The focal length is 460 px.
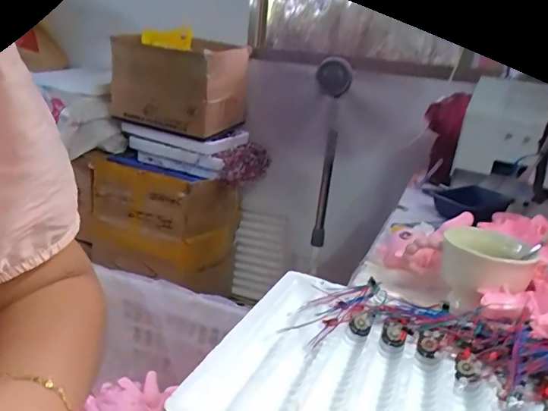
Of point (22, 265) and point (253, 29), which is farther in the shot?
point (253, 29)

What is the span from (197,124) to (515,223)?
96.7 centimetres

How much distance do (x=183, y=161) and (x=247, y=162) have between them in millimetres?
210

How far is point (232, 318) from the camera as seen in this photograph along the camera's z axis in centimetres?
109.0

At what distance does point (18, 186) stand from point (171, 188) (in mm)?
1174

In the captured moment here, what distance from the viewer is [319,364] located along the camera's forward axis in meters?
0.374

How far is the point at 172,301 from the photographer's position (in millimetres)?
1141

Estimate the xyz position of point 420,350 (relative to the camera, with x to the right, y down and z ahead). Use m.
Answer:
(0.141, 0.139, 0.445)

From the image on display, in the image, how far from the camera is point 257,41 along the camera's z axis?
1.524 m

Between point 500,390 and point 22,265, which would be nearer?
point 22,265

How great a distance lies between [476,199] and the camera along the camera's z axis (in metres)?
1.035

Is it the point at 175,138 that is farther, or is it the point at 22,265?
the point at 175,138

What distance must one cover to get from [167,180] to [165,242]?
0.187m

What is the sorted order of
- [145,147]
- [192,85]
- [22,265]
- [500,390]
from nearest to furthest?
[22,265] → [500,390] → [192,85] → [145,147]

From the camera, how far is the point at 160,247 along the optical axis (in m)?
1.423

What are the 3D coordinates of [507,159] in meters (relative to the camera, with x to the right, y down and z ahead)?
(0.431, -0.085, 0.857)

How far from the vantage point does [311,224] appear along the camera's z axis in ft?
5.090

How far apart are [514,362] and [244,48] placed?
1.271 meters

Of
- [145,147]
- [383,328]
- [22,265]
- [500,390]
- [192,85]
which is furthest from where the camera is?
[145,147]

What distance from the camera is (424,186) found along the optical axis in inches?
46.48

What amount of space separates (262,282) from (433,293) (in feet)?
4.140

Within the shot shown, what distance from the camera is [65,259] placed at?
0.332 m

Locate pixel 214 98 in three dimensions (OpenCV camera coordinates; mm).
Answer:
(-188, -338, 1463)
